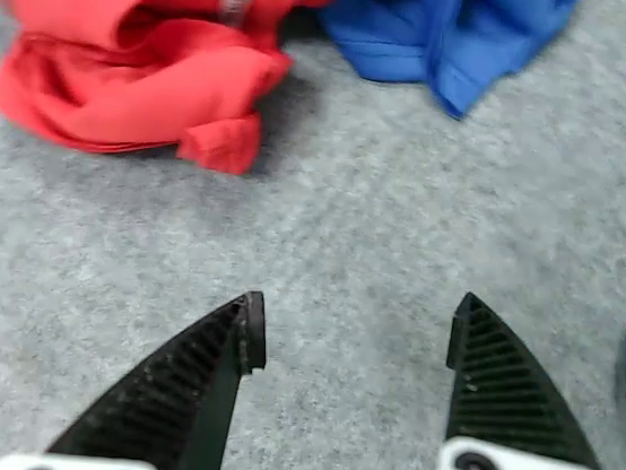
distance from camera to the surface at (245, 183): 23.0 cm.
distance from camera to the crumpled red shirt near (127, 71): 18.3 cm.
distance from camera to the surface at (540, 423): 8.9 cm.
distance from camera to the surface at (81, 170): 22.1 cm.
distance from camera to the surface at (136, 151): 22.5 cm.
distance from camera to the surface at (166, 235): 22.4 cm.
